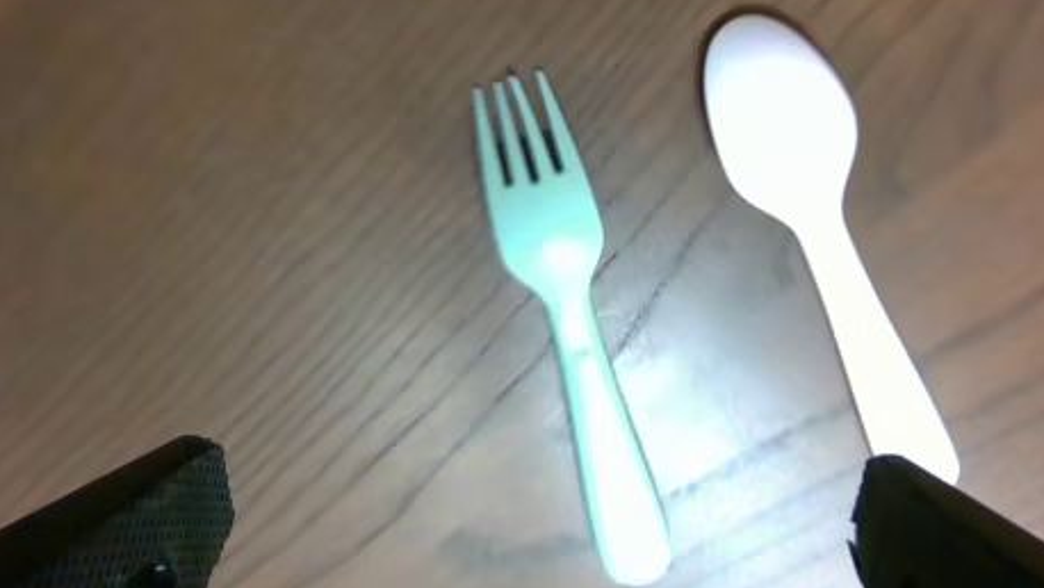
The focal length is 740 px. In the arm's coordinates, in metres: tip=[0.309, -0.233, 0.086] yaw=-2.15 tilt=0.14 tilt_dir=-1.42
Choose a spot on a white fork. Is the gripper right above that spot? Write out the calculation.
White fork: at (534, 178)
Going straight down, the gripper lands at: (499, 255)
Gap right in the picture ≈ 0.010 m
Gap up in the picture ≈ 0.018 m
Picture right, in the arm's axes = (cos(yaw), sin(yaw)) = (cos(-2.15), sin(-2.15)) = (-0.547, -0.837)
Picture up, in the arm's axes = (-sin(yaw), cos(yaw)) = (0.837, -0.547)
Move = gap right · picture right + gap up · picture up = 0.010 · (-0.547, -0.837) + 0.018 · (0.837, -0.547) = (0.010, -0.018) m
New position = tip + move = (0.309, -0.233) + (0.010, -0.018) = (0.319, -0.251) m
Length of the move = √(0.010² + (-0.018)²) = 0.021 m
Lined up (within 0.02 m)? 0.021 ≥ 0.02, so no
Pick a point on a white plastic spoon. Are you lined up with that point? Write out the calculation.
White plastic spoon: at (778, 101)
Going straight down, the gripper lands at: (499, 255)
Gap right in the picture ≈ 0.066 m
Gap up in the picture ≈ 0.036 m
Picture right, in the arm's axes = (cos(yaw), sin(yaw)) = (cos(-2.15), sin(-2.15)) = (-0.547, -0.837)
Picture up, in the arm's axes = (-sin(yaw), cos(yaw)) = (0.837, -0.547)
Move = gap right · picture right + gap up · picture up = 0.066 · (-0.547, -0.837) + 0.036 · (0.837, -0.547) = (-0.006, -0.075) m
New position = tip + move = (0.309, -0.233) + (-0.006, -0.075) = (0.303, -0.308) m
Length of the move = √((-0.006)² + (-0.075)²) = 0.075 m
Lined up (within 0.02 m)? 0.075 ≥ 0.02, so no
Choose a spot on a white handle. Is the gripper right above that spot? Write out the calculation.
White handle: at (903, 427)
Going straight down, the gripper lands at: (499, 255)
Gap right in the picture ≈ 0.120 m
Gap up in the picture ≈ -0.063 m
Picture right, in the arm's axes = (cos(yaw), sin(yaw)) = (cos(-2.15), sin(-2.15)) = (-0.547, -0.837)
Picture up, in the arm's axes = (-sin(yaw), cos(yaw)) = (0.837, -0.547)
Move = gap right · picture right + gap up · picture up = 0.120 · (-0.547, -0.837) + (-0.063) · (0.837, -0.547) = (-0.118, -0.066) m
New position = tip + move = (0.309, -0.233) + (-0.118, -0.066) = (0.191, -0.299) m
Length of the move = √((-0.118)² + (-0.066)²) = 0.135 m
Lined up (within 0.02 m)? 0.135 ≥ 0.02, so no
